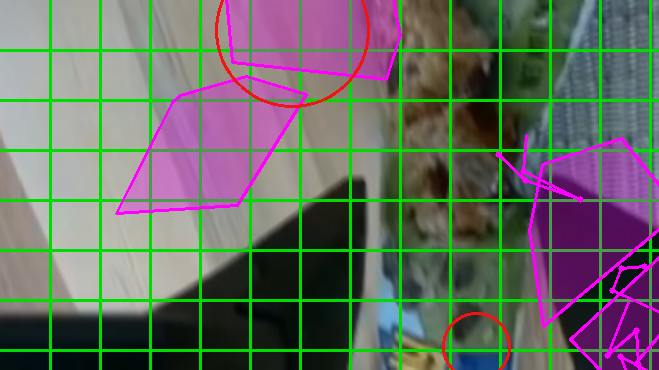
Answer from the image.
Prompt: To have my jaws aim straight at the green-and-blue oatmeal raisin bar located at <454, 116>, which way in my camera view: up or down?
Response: Up.

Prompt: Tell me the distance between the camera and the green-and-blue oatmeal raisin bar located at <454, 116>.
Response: 8.9 cm.

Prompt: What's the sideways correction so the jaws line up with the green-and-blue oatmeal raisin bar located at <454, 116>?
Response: Left 0.2 cm.

